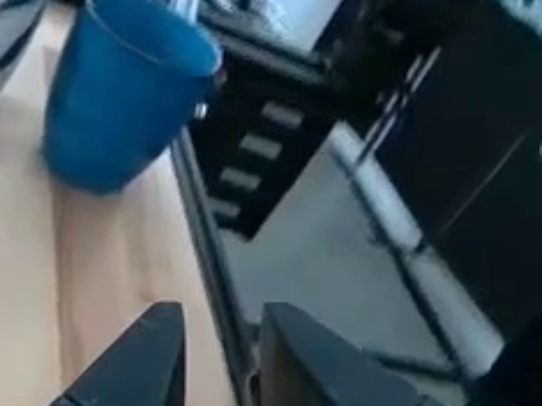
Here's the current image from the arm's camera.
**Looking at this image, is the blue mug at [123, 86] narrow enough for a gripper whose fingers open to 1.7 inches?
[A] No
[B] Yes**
[A]

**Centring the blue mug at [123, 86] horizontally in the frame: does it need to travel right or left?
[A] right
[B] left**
[A]

